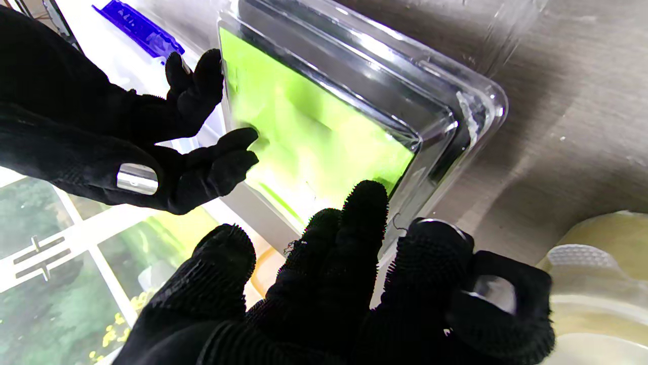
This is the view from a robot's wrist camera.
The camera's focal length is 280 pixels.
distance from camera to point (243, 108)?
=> 16.2 cm
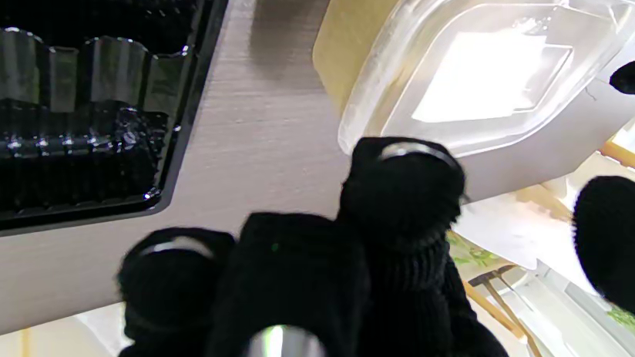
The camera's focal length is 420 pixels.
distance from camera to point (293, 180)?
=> 32.4 cm
